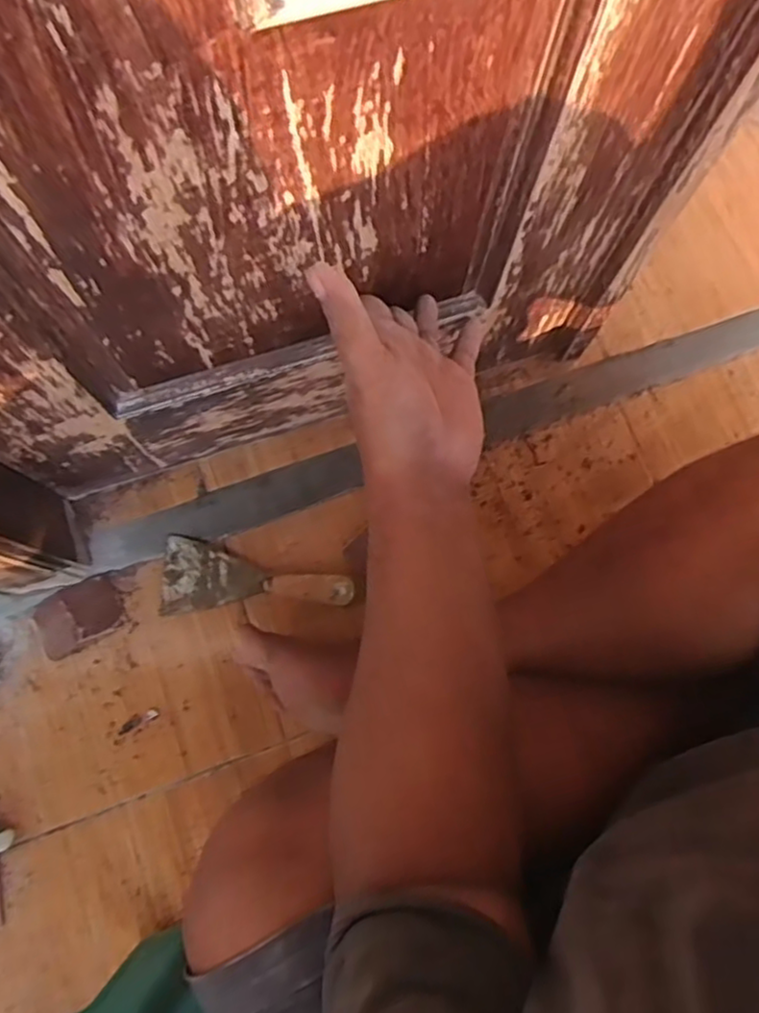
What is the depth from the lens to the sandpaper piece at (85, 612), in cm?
58.8
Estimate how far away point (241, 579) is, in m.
0.59
